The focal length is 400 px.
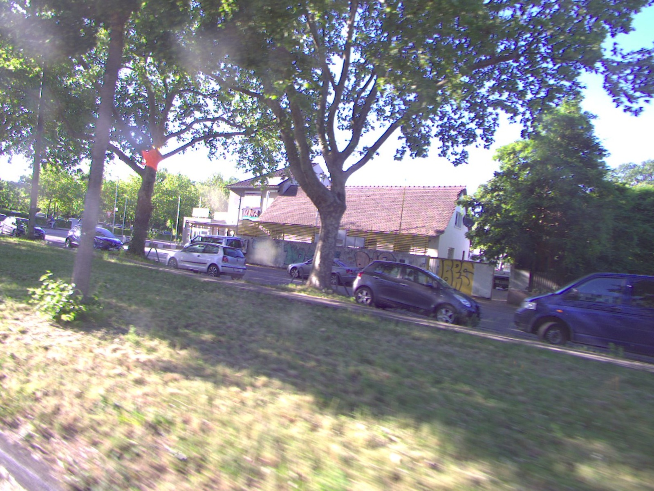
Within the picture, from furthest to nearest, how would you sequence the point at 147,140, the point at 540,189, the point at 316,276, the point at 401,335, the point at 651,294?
the point at 147,140 > the point at 540,189 > the point at 316,276 > the point at 651,294 > the point at 401,335

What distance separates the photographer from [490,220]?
2253cm

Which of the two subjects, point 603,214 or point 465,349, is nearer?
point 465,349

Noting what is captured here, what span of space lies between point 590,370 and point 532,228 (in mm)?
14801

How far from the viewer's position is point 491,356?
621 centimetres

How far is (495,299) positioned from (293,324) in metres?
20.6

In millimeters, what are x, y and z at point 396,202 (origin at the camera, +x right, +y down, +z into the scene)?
(4984, -2955, 29480)

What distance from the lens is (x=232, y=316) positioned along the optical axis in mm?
7286

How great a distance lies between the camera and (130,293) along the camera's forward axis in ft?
27.3

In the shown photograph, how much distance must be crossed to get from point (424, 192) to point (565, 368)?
957 inches

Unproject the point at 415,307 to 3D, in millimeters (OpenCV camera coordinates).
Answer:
(2461, 1664, 11380)

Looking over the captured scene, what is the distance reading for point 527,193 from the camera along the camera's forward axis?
1974cm

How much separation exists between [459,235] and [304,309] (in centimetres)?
2205

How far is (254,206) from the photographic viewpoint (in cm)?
3763

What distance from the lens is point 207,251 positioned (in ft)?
56.0

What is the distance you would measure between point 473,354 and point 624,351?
4.62m

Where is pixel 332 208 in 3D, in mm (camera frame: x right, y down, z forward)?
(175, -1217, 13736)

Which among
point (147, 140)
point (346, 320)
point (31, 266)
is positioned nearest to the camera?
point (346, 320)

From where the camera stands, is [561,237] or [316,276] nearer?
[316,276]

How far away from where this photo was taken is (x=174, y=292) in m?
9.34

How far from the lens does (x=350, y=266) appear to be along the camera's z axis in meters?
23.2

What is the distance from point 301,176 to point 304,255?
49.0 feet
